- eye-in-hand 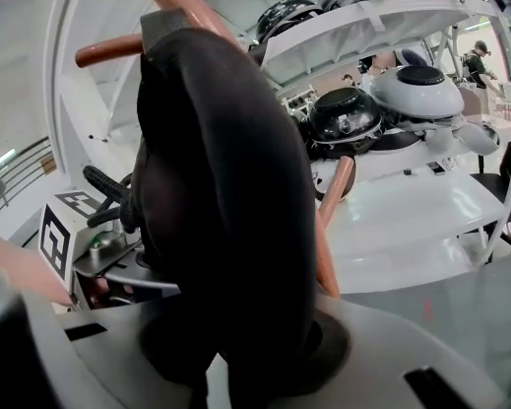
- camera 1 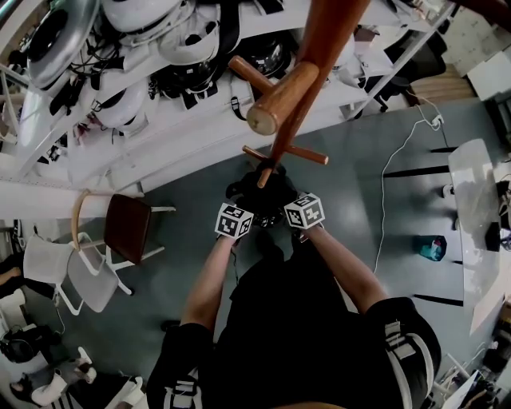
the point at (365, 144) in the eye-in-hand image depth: 44 centimetres.
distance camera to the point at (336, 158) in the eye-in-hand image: 54 centimetres.
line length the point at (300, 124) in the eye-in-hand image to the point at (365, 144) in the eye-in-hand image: 35 centimetres.
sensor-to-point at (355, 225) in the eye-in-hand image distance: 82 centimetres.
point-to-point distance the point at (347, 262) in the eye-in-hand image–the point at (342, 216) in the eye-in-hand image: 34 centimetres.
